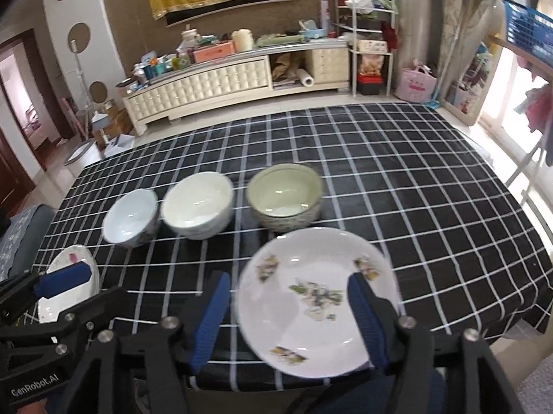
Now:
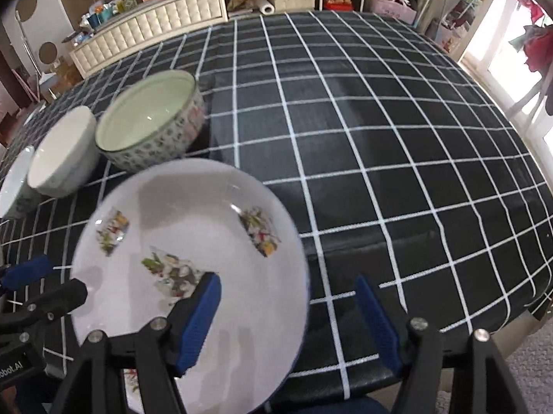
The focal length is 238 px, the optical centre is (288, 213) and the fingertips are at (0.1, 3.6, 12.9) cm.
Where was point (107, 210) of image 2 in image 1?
[264, 254]
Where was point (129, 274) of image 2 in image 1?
[279, 294]
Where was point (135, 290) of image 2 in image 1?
[285, 304]
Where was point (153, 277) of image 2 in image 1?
[298, 296]
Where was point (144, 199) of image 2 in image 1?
[292, 249]
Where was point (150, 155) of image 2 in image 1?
[299, 223]
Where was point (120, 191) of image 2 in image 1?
[274, 243]
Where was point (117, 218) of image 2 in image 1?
[270, 259]
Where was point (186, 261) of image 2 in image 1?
[322, 286]
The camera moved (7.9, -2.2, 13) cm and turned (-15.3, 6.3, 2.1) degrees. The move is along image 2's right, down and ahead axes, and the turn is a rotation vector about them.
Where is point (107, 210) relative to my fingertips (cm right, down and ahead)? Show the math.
Match in image 1: (264, 254)
Lens distortion: too large to triangulate
Depth by eye: about 14.0 cm
Right of the camera: about -13.6 cm
Down from the camera: about -0.2 cm
From the fingertips = (right, down, depth) - fingertips = (-13.6, -0.2, 14.0) - (0.1, 3.6, 12.9) = (-13.7, -3.8, 1.1) cm
Would closing now pinch that exact spot? no
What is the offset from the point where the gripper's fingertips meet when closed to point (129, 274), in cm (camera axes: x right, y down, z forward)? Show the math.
Match in image 1: (279, 294)
Lens distortion: too large to triangulate
Depth by eye: about 14.3 cm
Right of the camera: about -11.7 cm
Down from the camera: about 4.5 cm
From the fingertips = (right, down, depth) - fingertips = (-11.7, 4.5, 14.3) - (0.1, 3.6, 12.9) = (-11.8, 0.9, 1.4) cm
Would closing now pinch that exact spot? no
